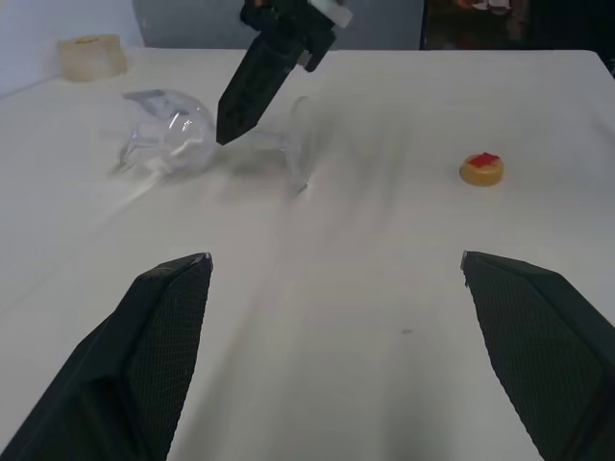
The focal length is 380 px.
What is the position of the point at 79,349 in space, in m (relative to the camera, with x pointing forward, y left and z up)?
(0.063, 0.038, -0.020)

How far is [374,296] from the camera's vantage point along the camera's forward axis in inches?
8.85

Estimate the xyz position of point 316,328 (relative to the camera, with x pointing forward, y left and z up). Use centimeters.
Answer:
(21.1, -0.5, -5.4)

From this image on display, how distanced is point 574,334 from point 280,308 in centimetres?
17.4

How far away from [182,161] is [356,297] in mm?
215

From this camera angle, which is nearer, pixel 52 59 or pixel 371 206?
pixel 371 206

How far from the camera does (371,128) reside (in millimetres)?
403

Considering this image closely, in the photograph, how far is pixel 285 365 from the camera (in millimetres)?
195

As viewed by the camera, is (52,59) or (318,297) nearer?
(318,297)

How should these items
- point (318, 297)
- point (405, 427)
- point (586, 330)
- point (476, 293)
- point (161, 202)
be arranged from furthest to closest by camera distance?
point (161, 202) > point (318, 297) > point (405, 427) > point (476, 293) > point (586, 330)

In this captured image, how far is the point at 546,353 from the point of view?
0.069 metres

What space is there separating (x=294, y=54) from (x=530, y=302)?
9.15 inches

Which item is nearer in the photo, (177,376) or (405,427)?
(177,376)

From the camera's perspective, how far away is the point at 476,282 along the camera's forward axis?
96 mm

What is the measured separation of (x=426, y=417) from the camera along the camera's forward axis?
0.167m

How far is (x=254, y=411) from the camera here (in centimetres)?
17.7

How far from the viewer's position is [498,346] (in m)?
0.085

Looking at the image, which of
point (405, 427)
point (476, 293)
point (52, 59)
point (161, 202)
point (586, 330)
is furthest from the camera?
point (52, 59)

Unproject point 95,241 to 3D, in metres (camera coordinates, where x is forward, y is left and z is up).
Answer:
(0.291, 0.165, -0.007)

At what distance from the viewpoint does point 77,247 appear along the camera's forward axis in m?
0.288

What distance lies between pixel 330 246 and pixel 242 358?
0.324 feet

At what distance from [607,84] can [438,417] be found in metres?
0.485

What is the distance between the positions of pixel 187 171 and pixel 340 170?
144 millimetres
